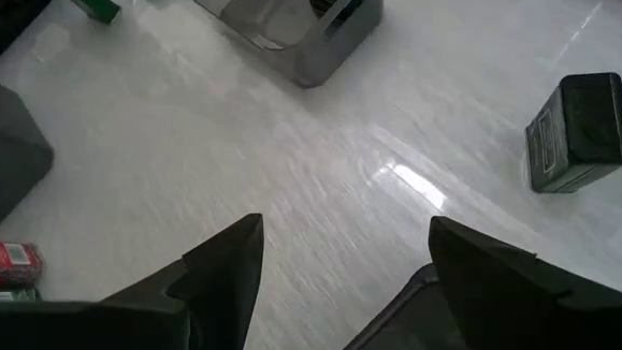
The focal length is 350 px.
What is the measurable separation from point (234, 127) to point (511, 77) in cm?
27.2

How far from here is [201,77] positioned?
407mm

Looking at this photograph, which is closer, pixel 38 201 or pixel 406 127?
pixel 406 127

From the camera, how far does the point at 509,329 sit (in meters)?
0.069

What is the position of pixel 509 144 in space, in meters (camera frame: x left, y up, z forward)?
(-0.167, 0.026, 0.289)

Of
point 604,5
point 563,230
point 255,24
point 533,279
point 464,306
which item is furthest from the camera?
point 255,24

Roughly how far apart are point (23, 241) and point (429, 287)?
1.529 feet

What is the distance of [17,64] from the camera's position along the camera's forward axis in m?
0.520

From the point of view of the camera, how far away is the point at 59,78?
483 mm

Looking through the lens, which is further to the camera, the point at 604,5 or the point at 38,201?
the point at 38,201

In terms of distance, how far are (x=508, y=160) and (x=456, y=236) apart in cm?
23.6

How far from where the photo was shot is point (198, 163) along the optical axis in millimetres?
376

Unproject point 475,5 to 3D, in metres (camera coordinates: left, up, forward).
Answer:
(-0.160, 0.165, 0.330)

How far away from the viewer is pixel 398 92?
0.330 m

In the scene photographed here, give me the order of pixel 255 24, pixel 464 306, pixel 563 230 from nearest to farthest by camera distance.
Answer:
pixel 464 306 → pixel 563 230 → pixel 255 24

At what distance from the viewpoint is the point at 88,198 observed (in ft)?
1.343

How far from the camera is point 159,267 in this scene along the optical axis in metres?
0.356

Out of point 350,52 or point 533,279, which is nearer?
point 533,279

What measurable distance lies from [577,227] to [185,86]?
1.342 ft

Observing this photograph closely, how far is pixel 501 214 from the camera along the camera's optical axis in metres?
0.277

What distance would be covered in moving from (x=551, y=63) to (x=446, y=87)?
0.291 ft

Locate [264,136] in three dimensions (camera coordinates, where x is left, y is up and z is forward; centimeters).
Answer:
(4.8, 4.0, 36.0)

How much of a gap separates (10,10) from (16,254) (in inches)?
15.71
